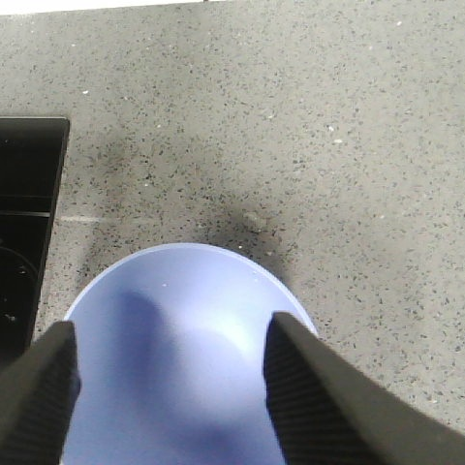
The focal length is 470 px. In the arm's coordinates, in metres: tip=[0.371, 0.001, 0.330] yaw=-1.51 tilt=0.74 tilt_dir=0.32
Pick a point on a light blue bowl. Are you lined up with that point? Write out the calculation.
Light blue bowl: pixel (172, 320)
Going straight down, the gripper lands at: (245, 377)
Offset right in the image ≈ -0.045 m
Offset up in the image ≈ 0.037 m
Image right, in the arm's axes = (cos(yaw), sin(yaw)) = (cos(-1.51), sin(-1.51)) = (0.061, -0.998)
Image up, in the arm's axes = (-sin(yaw), cos(yaw)) = (0.998, 0.061)
Move = offset right × image right + offset up × image up = -0.045 × (0.061, -0.998) + 0.037 × (0.998, 0.061) = (0.034, 0.047) m
Goal = tip + move = (0.371, 0.001) + (0.034, 0.047) = (0.405, 0.048) m
Length of the move = √(0.034² + 0.047²) = 0.058 m
Lined up (within 0.02 m)? 0.058 ≥ 0.02, so no
